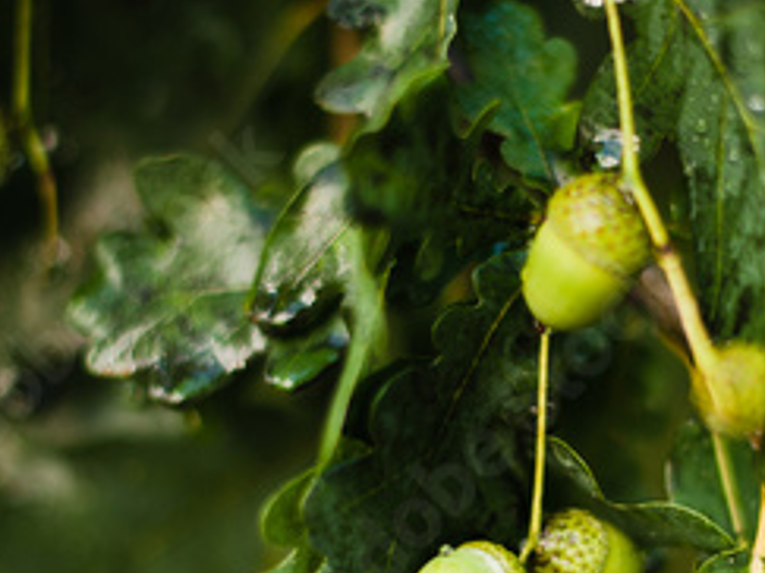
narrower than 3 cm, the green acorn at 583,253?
yes
